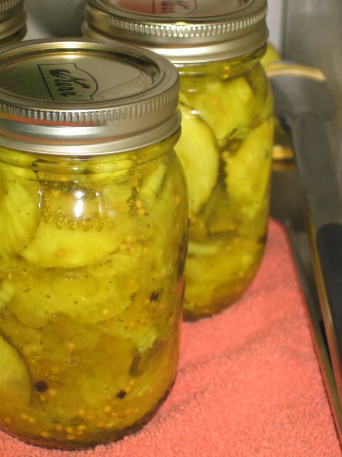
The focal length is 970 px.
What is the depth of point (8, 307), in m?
0.33
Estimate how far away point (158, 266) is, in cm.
33.2
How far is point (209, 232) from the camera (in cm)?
39.6
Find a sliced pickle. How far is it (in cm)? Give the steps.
Position in the image: (71, 297)
Edge pixels: (11, 303), (134, 292)
Span in the image = sqrt((134 - 11)^2 + (303 - 292)^2) = 123 px
Real span ≈ 4.1 cm
Depth = focal length * real span / span in the image = 970 * 4.1 / 123 = 32.3 cm
